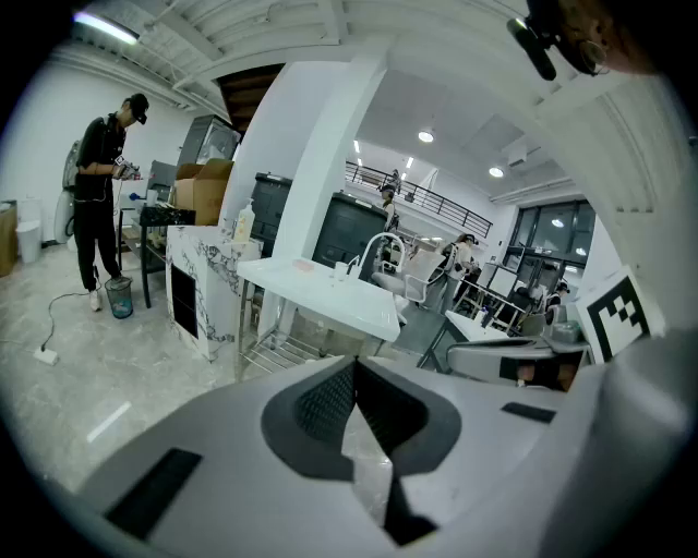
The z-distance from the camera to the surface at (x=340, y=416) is 0.081 m.
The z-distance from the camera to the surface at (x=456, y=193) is 5.516 m.
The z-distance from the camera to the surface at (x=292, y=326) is 1.402 m.
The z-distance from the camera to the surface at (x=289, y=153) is 1.691 m.
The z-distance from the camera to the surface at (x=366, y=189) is 5.510 m.
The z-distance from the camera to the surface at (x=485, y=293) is 2.528 m.
